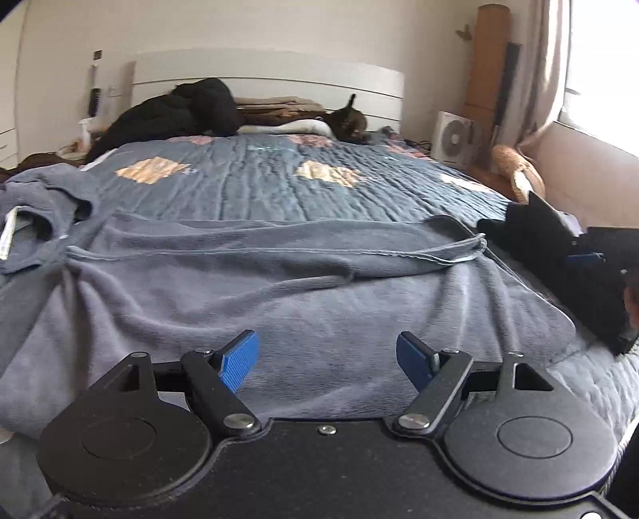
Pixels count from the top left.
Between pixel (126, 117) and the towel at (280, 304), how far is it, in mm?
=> They're about 1480 mm apart.
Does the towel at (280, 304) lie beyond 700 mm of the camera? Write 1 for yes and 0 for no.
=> 0
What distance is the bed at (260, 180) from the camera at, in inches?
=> 28.1 in.
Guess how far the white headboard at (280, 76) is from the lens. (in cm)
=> 145.5 cm.
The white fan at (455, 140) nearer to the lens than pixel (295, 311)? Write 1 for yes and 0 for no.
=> 0
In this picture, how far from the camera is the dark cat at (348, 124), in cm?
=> I'd estimate 140.2 cm.
